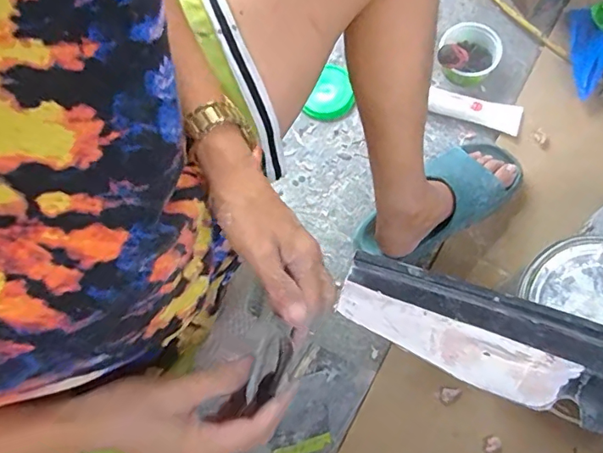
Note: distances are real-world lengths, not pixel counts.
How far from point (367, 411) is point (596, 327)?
0.346 metres

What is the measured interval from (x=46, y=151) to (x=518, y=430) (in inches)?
25.58

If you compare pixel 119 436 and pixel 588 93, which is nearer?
pixel 119 436

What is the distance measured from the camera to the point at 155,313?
36.1 centimetres

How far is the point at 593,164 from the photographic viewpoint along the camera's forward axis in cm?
71.1

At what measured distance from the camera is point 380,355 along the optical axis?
0.690 metres

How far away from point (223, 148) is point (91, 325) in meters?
0.148

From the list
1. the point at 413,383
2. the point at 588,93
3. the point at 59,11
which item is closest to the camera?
the point at 59,11

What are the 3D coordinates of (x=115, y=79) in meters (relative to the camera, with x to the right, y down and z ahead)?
(-0.090, -0.072, 0.261)

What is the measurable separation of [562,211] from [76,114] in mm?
650

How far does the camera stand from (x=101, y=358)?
33.6 centimetres

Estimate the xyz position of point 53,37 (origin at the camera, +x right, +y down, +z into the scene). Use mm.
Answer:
(-103, -79, 228)

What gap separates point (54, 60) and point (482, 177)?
1.874 feet

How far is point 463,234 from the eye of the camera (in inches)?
28.40

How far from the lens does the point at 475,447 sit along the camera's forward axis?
637 millimetres

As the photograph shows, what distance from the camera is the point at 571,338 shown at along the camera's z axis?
1.468 ft

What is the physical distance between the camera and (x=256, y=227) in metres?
0.361

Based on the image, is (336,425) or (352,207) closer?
(336,425)

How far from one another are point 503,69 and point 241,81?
52.0 centimetres

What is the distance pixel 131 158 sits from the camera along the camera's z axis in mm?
277

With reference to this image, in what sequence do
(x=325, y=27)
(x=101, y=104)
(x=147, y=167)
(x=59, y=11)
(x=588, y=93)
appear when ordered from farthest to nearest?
(x=588, y=93), (x=325, y=27), (x=147, y=167), (x=101, y=104), (x=59, y=11)

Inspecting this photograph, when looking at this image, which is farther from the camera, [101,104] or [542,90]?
[542,90]

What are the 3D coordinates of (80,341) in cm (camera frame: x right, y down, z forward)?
(-12.7, 6.7, 30.6)
